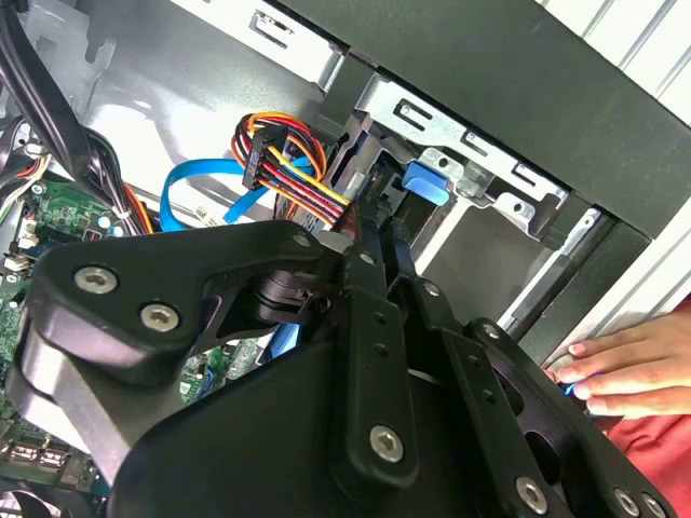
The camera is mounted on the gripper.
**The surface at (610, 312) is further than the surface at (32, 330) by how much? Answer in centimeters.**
approx. 34.0 centimeters

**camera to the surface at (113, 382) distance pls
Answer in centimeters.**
approx. 6.8 centimeters

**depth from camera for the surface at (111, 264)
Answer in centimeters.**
approx. 7.5 centimeters

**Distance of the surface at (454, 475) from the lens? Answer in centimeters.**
approx. 7.4 centimeters

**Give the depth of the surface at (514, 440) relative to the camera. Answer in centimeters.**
approx. 7.8 centimeters

